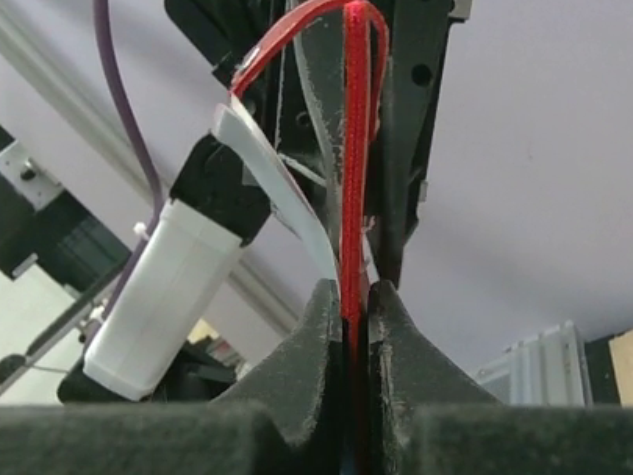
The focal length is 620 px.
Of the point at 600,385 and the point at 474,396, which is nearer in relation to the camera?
the point at 474,396

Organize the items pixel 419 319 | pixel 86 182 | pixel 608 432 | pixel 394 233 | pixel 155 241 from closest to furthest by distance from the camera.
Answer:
pixel 608 432 → pixel 394 233 → pixel 155 241 → pixel 419 319 → pixel 86 182

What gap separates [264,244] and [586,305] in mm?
400

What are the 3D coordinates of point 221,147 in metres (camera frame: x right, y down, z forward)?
(-0.052, -0.050, 0.344)

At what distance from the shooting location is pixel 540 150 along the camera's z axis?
626 millimetres

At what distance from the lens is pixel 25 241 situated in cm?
116.1

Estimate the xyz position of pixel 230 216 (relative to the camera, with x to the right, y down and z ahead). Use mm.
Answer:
(-51, -13, 374)

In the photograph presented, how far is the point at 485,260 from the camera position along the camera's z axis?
71.5 cm

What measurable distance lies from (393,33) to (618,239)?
21.00 inches

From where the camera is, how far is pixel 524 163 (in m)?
0.64

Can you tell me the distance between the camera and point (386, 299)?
0.414ft

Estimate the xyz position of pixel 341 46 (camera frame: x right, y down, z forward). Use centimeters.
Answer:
(0.9, -6.7, 21.3)

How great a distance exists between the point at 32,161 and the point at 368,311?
1.17 metres

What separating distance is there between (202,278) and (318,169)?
196 millimetres

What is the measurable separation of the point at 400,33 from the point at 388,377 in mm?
165

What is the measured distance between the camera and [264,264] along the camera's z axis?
0.80 meters

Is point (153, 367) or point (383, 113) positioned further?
point (153, 367)

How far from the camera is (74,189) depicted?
3.476 feet

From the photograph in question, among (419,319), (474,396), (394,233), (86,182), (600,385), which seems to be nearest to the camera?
(474,396)

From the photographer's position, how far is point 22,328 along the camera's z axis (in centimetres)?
285.7

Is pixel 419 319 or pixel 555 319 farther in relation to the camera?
pixel 419 319

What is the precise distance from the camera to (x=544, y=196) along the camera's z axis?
25.61 inches

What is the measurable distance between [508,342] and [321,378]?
2.413ft
